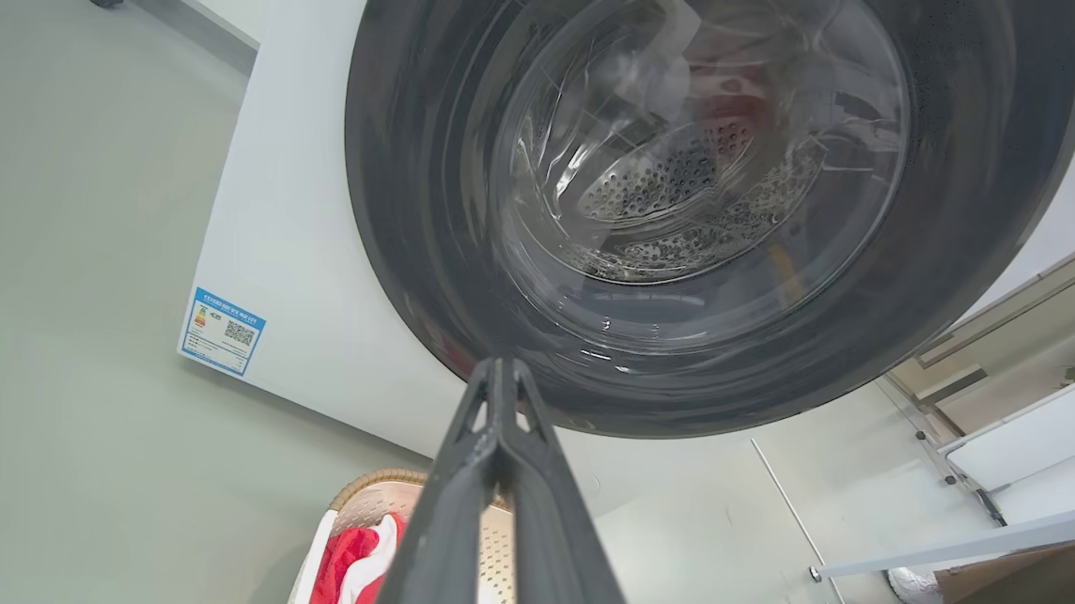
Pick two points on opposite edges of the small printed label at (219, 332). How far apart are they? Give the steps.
True size ~ 7.3 cm
Endpoints: (189, 319), (254, 347)
Apparent size = sqrt((254 - 189)**2 + (347 - 319)**2) = 71 px
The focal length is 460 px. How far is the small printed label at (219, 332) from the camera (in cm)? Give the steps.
Depth = focal length * true size / apparent size = 460 * 7.3 / 71 = 47.3 cm
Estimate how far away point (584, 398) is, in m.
0.459
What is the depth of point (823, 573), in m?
1.177
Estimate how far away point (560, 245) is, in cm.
41.4
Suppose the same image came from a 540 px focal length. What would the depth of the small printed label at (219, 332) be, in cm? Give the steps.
Depth = focal length * true size / apparent size = 540 * 7.3 / 71 = 55.5 cm
